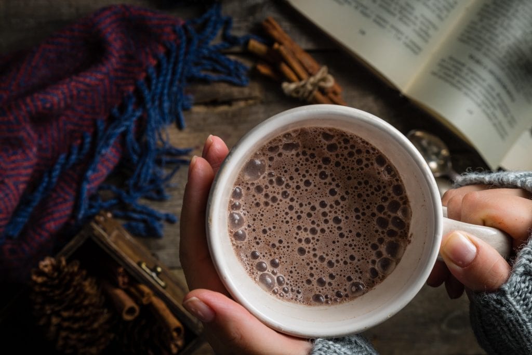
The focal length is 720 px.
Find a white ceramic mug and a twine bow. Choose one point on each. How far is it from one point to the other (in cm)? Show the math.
White ceramic mug: at (385, 290), depth ≈ 33.1 cm
Twine bow: at (309, 85), depth ≈ 44.0 cm
Offset in the image plane ≈ 11.2 cm
Depth offset = 44.0 − 33.1 = 10.9 cm
Total distance = √(offset in the image plane² + depth offset²) = √(11.2² + 10.9²) = 15.6 cm
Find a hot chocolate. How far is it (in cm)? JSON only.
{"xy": [318, 216], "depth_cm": 34.0}
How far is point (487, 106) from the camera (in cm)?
44.7
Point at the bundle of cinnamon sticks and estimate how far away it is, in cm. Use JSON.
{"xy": [294, 66], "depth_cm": 44.3}
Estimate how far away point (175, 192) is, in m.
0.455
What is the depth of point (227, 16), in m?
0.455
